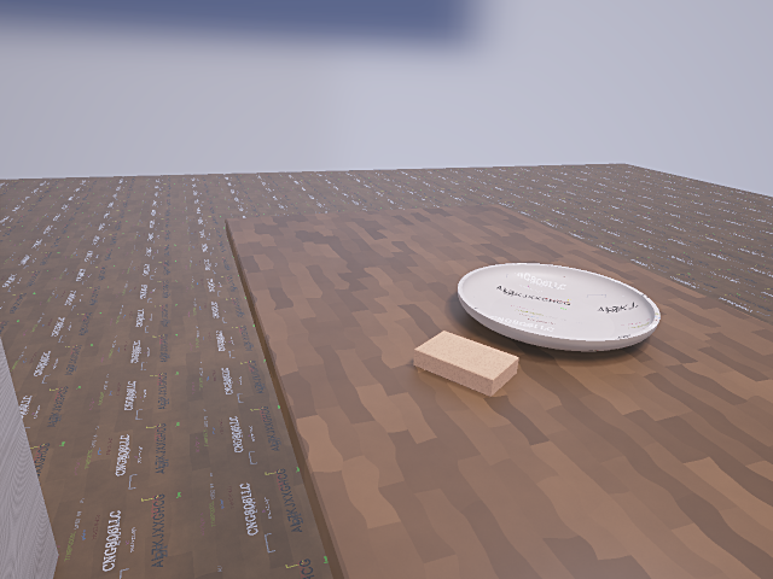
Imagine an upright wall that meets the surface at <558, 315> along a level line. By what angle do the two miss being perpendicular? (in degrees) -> 0
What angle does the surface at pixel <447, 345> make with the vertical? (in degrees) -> 90
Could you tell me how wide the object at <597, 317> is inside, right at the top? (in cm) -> 19
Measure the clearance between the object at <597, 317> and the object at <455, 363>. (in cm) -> 3
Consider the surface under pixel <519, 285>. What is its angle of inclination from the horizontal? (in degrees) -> 21
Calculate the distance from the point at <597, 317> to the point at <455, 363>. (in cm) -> 21
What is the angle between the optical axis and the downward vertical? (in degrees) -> 68
